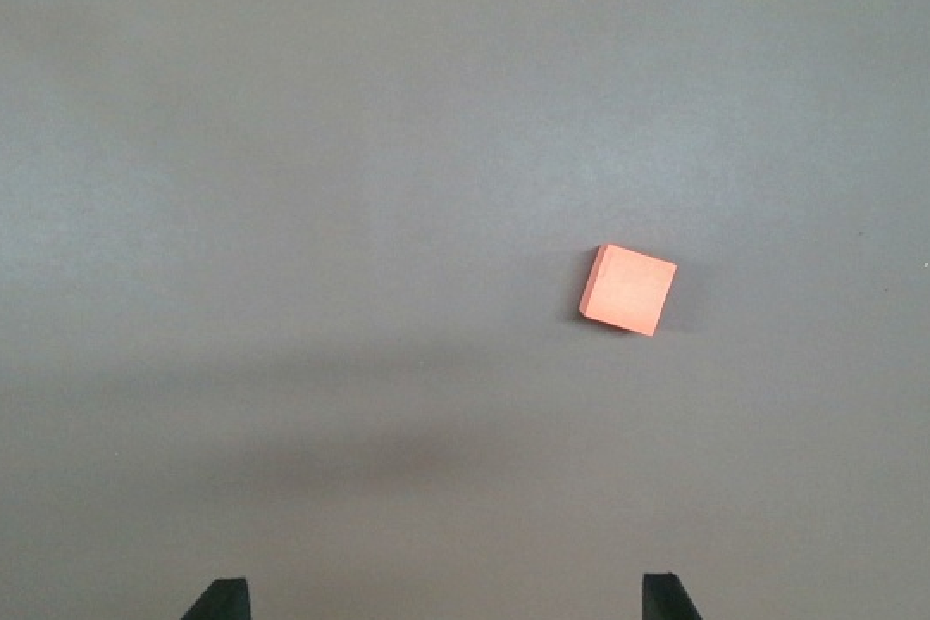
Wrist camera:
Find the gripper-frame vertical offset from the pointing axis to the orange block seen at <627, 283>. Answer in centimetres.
6.2 centimetres up
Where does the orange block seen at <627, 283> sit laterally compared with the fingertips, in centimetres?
12.9 centimetres right
